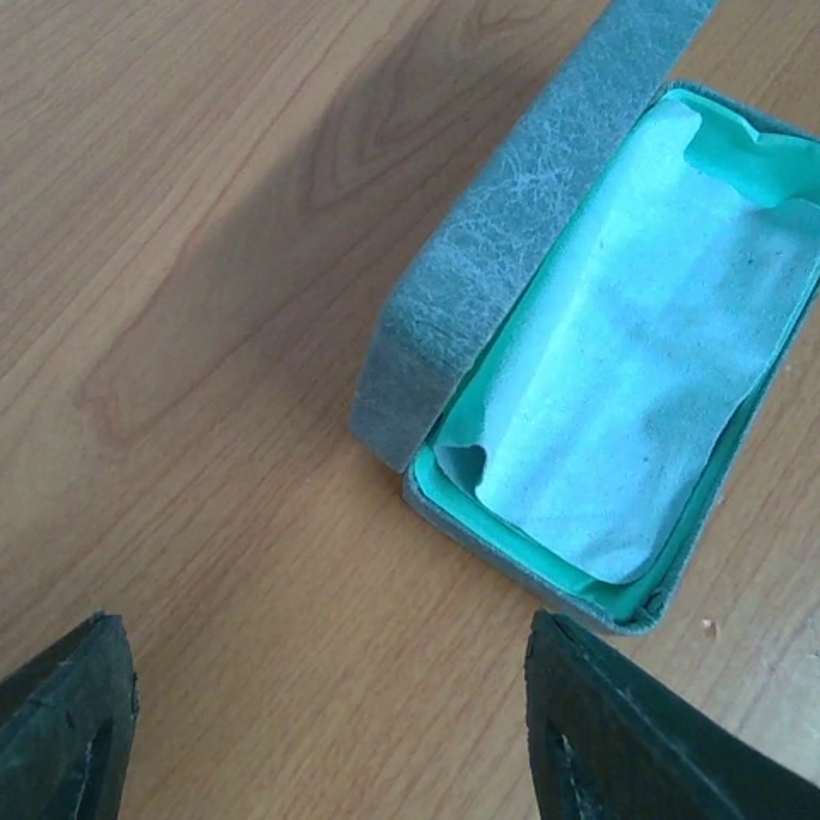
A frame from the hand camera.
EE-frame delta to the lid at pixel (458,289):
19 millimetres right, then 46 millimetres up, then 27 millimetres forward
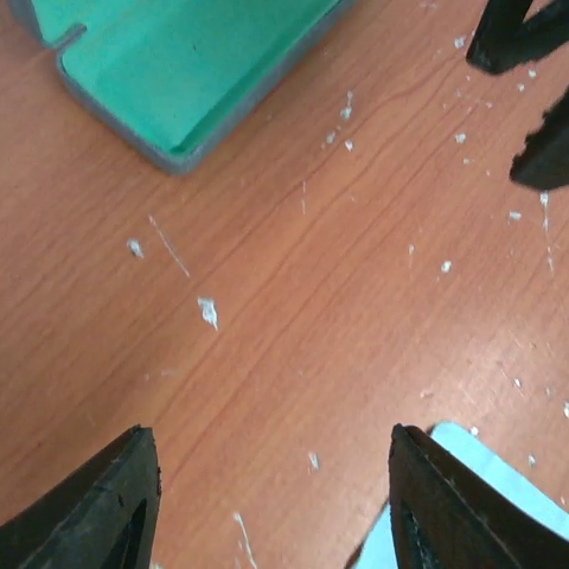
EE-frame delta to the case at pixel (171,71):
45 millimetres left, then 72 millimetres up, then 150 millimetres forward
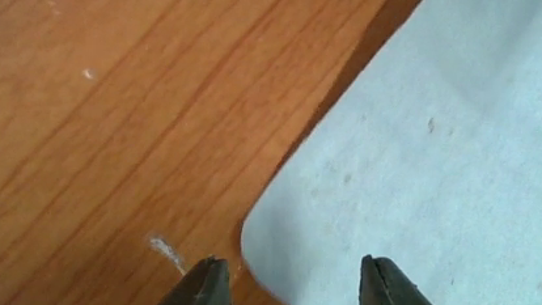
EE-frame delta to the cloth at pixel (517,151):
56 millimetres right, then 7 millimetres up, then 41 millimetres forward
